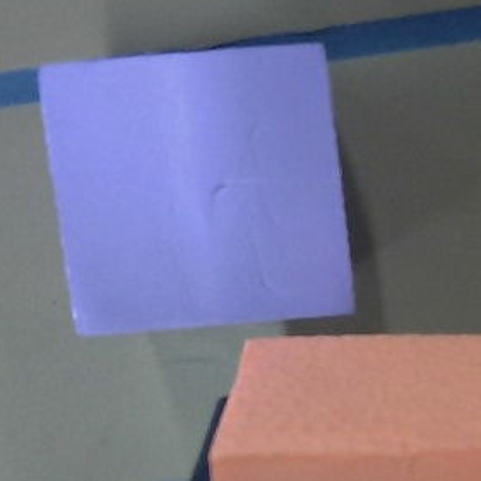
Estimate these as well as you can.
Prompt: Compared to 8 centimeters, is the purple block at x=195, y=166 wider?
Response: no

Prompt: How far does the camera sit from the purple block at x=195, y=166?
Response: approximately 17.3 centimeters

